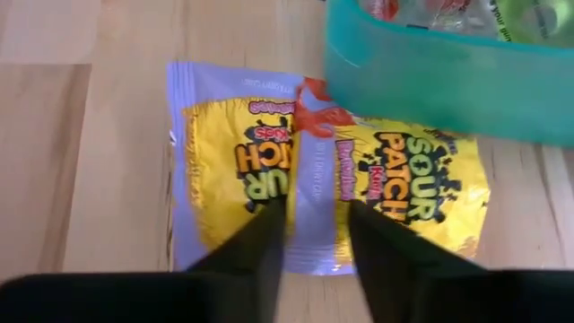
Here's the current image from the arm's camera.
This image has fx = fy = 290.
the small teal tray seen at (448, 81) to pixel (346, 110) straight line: 4.2 cm
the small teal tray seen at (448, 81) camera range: 9.5 cm
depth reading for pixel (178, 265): 11.3 cm
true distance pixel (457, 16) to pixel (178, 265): 14.5 cm
